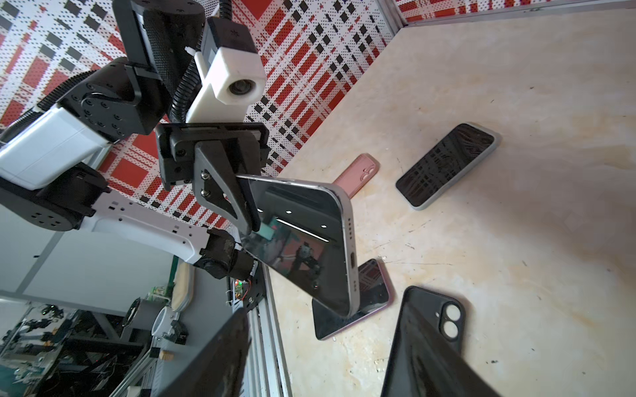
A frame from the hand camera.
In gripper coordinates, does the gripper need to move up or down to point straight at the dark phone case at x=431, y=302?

Down

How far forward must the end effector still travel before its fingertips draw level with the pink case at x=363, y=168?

0.396 m

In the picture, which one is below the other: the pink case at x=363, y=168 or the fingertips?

The fingertips

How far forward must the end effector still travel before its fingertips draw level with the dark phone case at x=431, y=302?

0.131 m

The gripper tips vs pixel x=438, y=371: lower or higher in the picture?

Higher

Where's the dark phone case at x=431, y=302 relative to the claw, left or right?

Right

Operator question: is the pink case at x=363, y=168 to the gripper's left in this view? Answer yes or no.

No

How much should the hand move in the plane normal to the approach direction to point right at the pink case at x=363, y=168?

Right by 0.094 m; down by 0.086 m

